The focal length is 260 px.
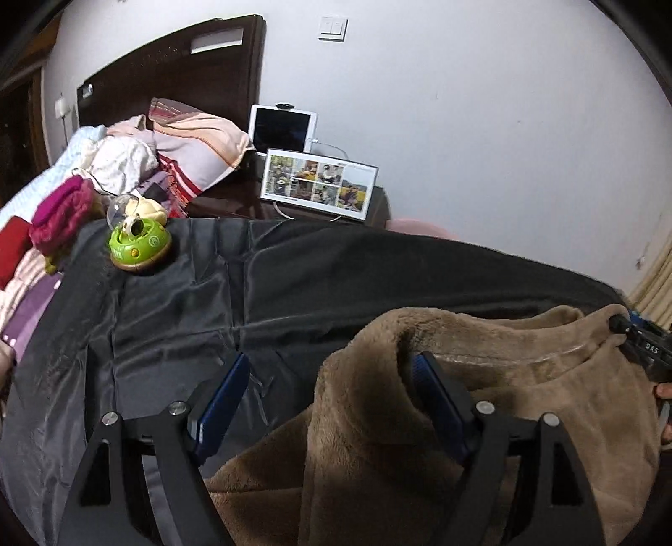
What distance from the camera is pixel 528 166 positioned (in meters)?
0.607

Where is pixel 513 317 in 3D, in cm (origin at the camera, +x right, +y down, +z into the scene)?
(20.8, 3.4, 23.9)

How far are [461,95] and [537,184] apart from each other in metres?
0.397

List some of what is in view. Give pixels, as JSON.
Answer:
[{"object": "brown fleece", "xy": [546, 395]}]

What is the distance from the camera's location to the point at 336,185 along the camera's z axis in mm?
618

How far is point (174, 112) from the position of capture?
2.343ft

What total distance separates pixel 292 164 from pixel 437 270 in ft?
1.652

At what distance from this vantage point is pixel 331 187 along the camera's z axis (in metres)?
0.621

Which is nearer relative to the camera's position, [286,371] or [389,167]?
[286,371]

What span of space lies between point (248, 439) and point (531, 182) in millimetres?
1004

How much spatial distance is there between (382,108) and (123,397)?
90.2 centimetres

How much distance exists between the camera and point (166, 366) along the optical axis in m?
0.152

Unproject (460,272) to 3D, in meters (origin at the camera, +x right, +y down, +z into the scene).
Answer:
(0.150, -0.018, 0.275)

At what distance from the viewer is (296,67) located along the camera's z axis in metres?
0.631

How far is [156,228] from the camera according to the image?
0.209 m

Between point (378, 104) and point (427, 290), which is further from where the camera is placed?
point (378, 104)

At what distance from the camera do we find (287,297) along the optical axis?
0.701ft

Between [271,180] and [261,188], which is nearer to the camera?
[271,180]
